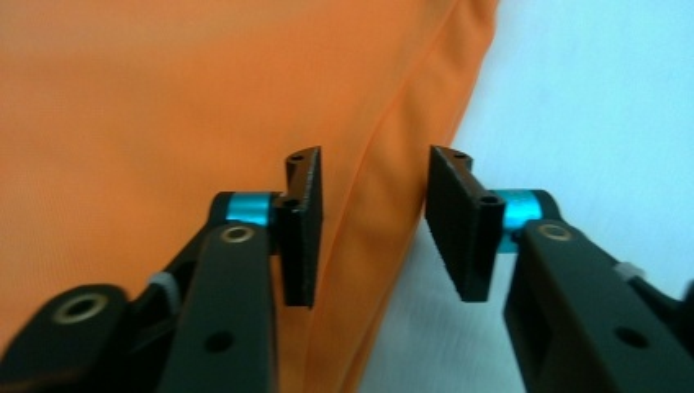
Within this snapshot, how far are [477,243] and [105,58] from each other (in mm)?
181

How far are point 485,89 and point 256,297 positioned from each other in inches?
5.15

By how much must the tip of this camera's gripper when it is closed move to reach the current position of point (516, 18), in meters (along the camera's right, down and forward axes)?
(0.067, -0.085, 0.045)

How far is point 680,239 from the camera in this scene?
0.397ft

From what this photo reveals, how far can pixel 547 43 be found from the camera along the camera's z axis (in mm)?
153

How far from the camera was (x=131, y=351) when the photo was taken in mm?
57

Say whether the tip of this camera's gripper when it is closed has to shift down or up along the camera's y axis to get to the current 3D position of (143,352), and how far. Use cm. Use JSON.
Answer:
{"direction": "down", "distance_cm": 1.9}

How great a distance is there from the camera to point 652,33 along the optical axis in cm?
14.6

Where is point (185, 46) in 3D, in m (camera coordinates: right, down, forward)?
(-0.073, -0.068, 0.161)

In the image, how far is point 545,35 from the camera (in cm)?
15.4

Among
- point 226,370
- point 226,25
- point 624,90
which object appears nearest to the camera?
point 226,370

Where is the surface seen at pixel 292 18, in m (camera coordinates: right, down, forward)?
(-0.025, -0.082, 0.165)

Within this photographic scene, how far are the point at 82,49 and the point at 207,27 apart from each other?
6.1 centimetres

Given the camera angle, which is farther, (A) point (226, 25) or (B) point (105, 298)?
(A) point (226, 25)

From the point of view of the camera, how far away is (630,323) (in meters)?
0.054

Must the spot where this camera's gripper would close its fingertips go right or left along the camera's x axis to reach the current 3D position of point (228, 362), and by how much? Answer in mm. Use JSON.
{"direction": "left", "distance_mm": 25}

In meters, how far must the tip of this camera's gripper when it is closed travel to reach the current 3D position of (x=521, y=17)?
0.119

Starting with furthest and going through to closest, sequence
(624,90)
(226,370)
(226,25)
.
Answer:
(226,25), (624,90), (226,370)

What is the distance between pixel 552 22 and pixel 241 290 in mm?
171

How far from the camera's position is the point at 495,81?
5.86 inches

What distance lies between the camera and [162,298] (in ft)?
0.217

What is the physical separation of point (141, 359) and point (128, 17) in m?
0.175

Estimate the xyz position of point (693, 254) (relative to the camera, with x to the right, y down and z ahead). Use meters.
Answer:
(0.116, 0.020, 0.118)

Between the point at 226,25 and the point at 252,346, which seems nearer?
the point at 252,346

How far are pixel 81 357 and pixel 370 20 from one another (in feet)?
0.532

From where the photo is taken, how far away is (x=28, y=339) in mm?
52
